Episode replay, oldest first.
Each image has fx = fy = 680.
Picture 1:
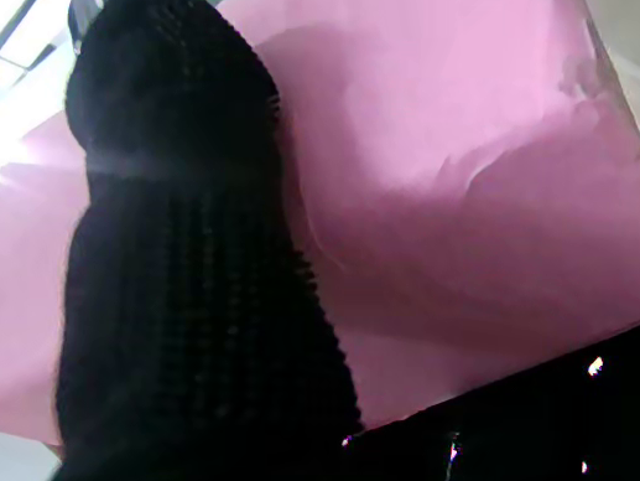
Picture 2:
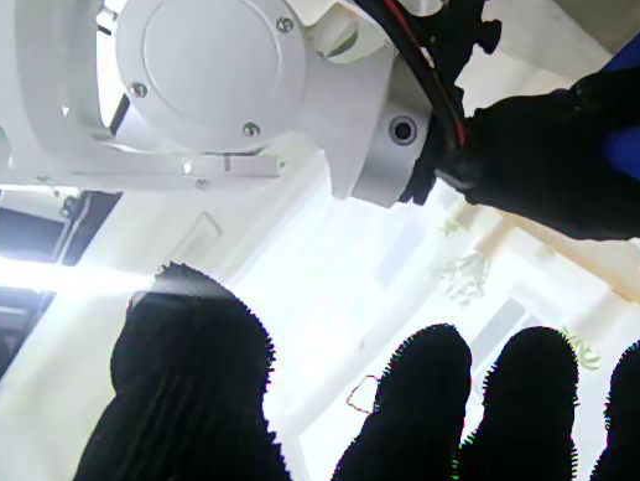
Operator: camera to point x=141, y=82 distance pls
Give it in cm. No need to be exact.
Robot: 30
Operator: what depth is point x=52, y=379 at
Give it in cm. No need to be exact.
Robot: 129
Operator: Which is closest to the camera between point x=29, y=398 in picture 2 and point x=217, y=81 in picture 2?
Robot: point x=217, y=81 in picture 2
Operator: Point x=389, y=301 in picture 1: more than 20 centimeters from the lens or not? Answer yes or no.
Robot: no
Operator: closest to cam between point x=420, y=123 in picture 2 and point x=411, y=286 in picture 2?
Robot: point x=420, y=123 in picture 2
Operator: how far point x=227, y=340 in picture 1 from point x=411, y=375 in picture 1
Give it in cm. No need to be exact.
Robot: 5
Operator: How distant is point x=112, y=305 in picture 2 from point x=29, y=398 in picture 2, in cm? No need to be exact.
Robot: 25
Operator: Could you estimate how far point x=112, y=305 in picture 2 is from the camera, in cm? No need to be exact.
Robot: 126
